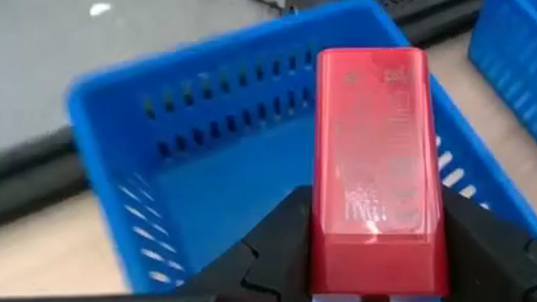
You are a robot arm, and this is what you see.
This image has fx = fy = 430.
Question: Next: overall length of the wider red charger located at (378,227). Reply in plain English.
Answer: Physically, the wider red charger located at (378,227) is about 52 millimetres in length.

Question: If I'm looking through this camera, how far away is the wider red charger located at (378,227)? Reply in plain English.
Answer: The image puts the wider red charger located at (378,227) at a depth of 80 millimetres.

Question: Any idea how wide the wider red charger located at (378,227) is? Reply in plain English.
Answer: From the image, the width of the wider red charger located at (378,227) is estimated at 24 millimetres.

